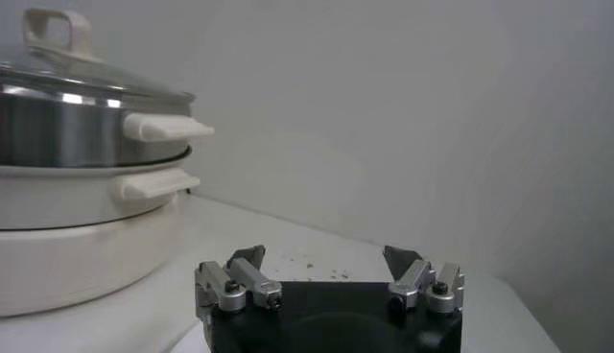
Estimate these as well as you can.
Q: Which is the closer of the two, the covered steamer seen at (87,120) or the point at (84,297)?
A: covered steamer seen at (87,120)
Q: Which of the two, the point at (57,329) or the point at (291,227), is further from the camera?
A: point at (291,227)
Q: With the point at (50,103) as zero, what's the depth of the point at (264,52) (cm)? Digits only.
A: 35.6
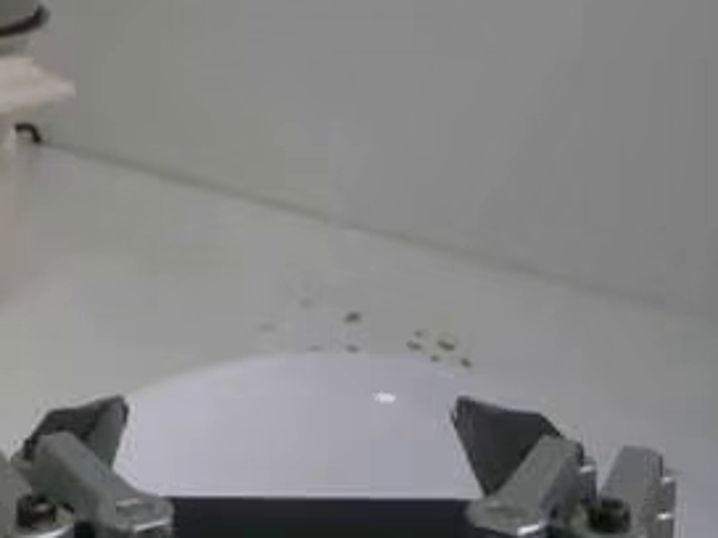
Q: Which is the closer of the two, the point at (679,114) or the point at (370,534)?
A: point at (370,534)
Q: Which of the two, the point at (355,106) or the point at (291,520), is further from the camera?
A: point at (355,106)
